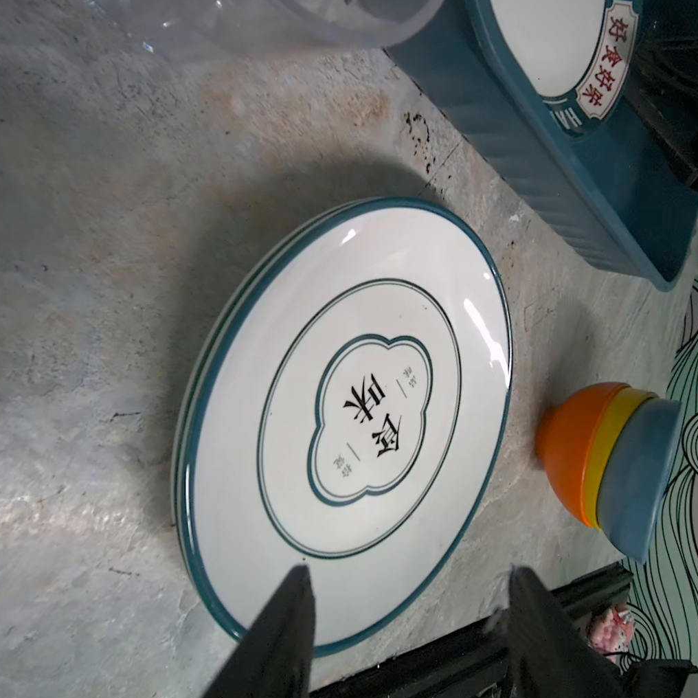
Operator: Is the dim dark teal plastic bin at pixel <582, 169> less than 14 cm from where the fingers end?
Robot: no
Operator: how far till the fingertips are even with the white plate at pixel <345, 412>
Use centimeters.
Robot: 11.9
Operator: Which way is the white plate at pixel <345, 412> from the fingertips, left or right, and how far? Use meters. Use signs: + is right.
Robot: -0.029
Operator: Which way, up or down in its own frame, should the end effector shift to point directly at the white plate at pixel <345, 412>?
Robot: down
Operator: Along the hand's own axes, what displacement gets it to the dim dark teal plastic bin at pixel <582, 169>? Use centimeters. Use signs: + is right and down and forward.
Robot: (8.6, -5.0, 16.8)
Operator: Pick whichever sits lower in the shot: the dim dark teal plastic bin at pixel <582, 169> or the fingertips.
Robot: the fingertips
